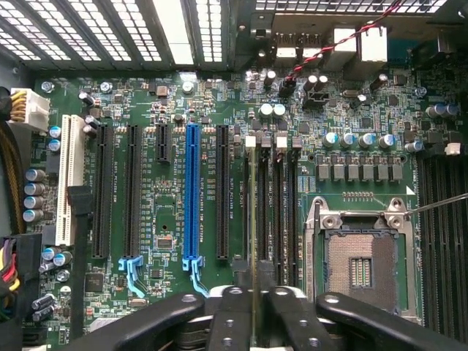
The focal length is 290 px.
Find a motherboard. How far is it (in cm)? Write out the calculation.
Position in the image: (210, 171)
Edge pixels: (25, 214), (418, 198)
Size in pixels = sqrt((418 - 25)**2 + (214 - 198)**2) = 393 px
True size ~ 27.2 cm
Distance from the camera = focal length * true size / size in pixels = 290 * 27.2 / 393 = 20.1 cm
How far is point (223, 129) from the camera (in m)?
0.198
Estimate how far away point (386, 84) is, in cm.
21.2
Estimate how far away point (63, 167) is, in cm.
18.7
